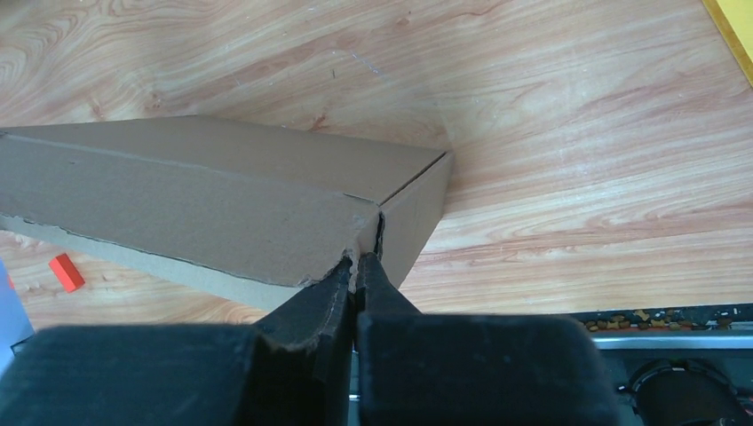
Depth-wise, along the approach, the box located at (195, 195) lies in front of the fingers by 3.5 centimeters.
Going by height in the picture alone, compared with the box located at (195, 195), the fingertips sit lower.
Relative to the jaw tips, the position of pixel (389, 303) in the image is lower.
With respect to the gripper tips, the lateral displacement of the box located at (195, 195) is 7.6 centimeters left.
